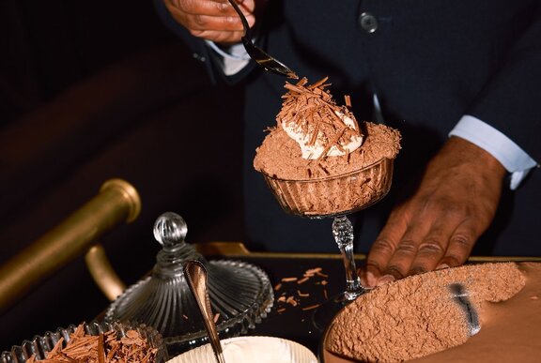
I'd like to know the distance between the stemmed dessert glass at (336, 208) and the chocolate mousse dessert at (325, 155). In inches, please. Return JSON.
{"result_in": 1.7}

What depth would a depth sensor at the camera report for the chocolate mousse dessert at (325, 155)? In inches, please. Return JSON.
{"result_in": 36.7}

Determine whether the spot at (406, 311) is located at a distance greater than 70 inches from the camera. Return JSON.
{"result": false}

